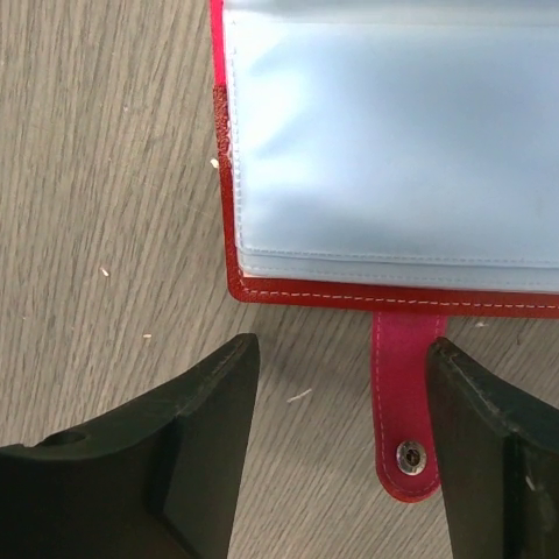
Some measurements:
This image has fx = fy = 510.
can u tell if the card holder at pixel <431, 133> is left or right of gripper right
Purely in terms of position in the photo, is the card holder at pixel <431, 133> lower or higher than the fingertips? higher
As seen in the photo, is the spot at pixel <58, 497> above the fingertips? no
